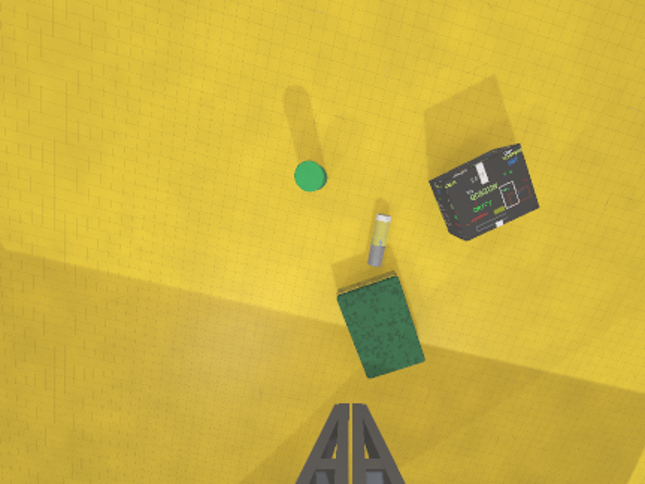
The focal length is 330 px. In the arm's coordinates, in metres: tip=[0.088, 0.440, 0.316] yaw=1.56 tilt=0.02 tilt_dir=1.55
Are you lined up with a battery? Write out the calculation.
Battery: pixel (378, 239)
Spot straight below the gripper: (346, 254)
Error right in the image ≈ 0.030 m
Error up in the image ≈ 0.018 m
Image right, in the arm's axes = (cos(yaw), sin(yaw)) = (cos(1.56), sin(1.56)) = (0.011, 1.000)
Image up, in the arm's axes = (-sin(yaw), cos(yaw)) = (-1.000, 0.011)
Move = error right · image right + error up · image up = 0.030 · (0.011, 1.000) + 0.018 · (-1.000, 0.011) = (-0.018, 0.030) m
Goal = tip + move = (0.088, 0.440) + (-0.018, 0.030) = (0.070, 0.470) m
Distance to move = √((-0.018)² + 0.030²) = 0.035 m
Lined up (within 0.02 m)? 0.035 ≥ 0.02, so no
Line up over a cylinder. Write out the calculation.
Cylinder: pixel (309, 177)
Spot straight below the gripper: (346, 254)
Error right in the image ≈ -0.030 m
Error up in the image ≈ 0.075 m
Image right, in the arm's axes = (cos(yaw), sin(yaw)) = (cos(1.56), sin(1.56)) = (0.011, 1.000)
Image up, in the arm's axes = (-sin(yaw), cos(yaw)) = (-1.000, 0.011)
Move = error right · image right + error up · image up = -0.030 · (0.011, 1.000) + 0.075 · (-1.000, 0.011) = (-0.075, -0.029) m
Goal = tip + move = (0.088, 0.440) + (-0.075, -0.029) = (0.013, 0.411) m
Distance to move = √((-0.075)² + (-0.029)²) = 0.080 m
Lined up already (within 0.02 m)? 0.080 ≥ 0.02, so no
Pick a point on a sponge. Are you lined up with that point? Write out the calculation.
Sponge: pixel (381, 324)
Spot straight below the gripper: (346, 254)
Error right in the image ≈ 0.034 m
Error up in the image ≈ -0.066 m
Image right, in the arm's axes = (cos(yaw), sin(yaw)) = (cos(1.56), sin(1.56)) = (0.011, 1.000)
Image up, in the arm's axes = (-sin(yaw), cos(yaw)) = (-1.000, 0.011)
Move = error right · image right + error up · image up = 0.034 · (0.011, 1.000) + (-0.066) · (-1.000, 0.011) = (0.066, 0.033) m
Goal = tip + move = (0.088, 0.440) + (0.066, 0.033) = (0.154, 0.473) m
Distance to move = √(0.066² + 0.033²) = 0.074 m
Lined up (within 0.02 m)? 0.074 ≥ 0.02, so no
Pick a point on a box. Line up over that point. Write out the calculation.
Box: pixel (485, 193)
Spot straight below the gripper: (346, 254)
Error right in the image ≈ 0.113 m
Error up in the image ≈ 0.061 m
Image right, in the arm's axes = (cos(yaw), sin(yaw)) = (cos(1.56), sin(1.56)) = (0.011, 1.000)
Image up, in the arm's axes = (-sin(yaw), cos(yaw)) = (-1.000, 0.011)
Move = error right · image right + error up · image up = 0.113 · (0.011, 1.000) + 0.061 · (-1.000, 0.011) = (-0.060, 0.114) m
Goal = tip + move = (0.088, 0.440) + (-0.060, 0.114) = (0.028, 0.554) m
Distance to move = √((-0.060)² + 0.114²) = 0.129 m
Lined up already (within 0.02 m)? 0.129 ≥ 0.02, so no
